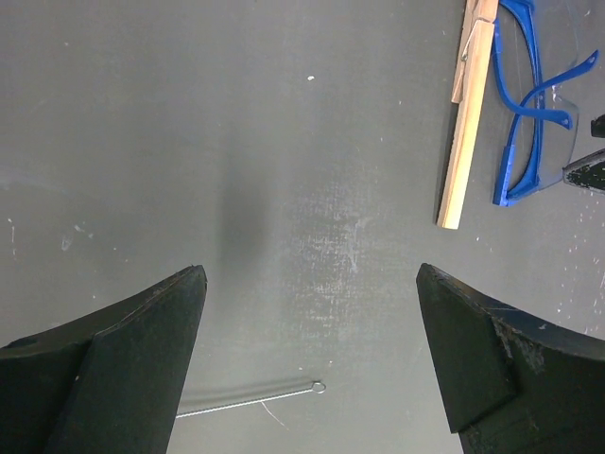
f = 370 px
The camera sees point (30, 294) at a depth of 7.5 inches.
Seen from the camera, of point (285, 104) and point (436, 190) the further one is point (436, 190).
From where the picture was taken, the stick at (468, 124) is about 9.7 inches away.
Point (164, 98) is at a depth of 7.9 inches.
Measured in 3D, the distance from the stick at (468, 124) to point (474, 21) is 2.6 inches.
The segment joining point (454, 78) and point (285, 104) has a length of 4.9 inches.
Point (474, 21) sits 9.5 inches from the camera.
